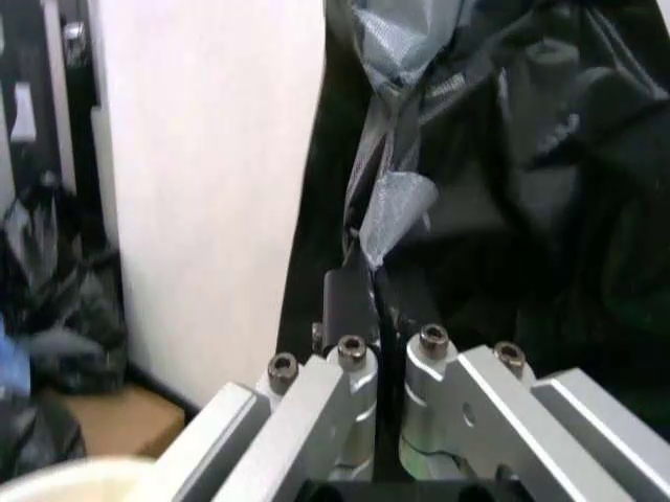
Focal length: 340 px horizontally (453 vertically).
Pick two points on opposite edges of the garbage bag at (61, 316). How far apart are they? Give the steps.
True size ≈ 54.2 cm
Opposite edges: (47, 178), (70, 391)
Apparent size = √((70 - 47)² + (391 - 178)²) = 214 px
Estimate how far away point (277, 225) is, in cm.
53.2
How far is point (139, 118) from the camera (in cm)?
68.9
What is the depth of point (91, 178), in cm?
108.8
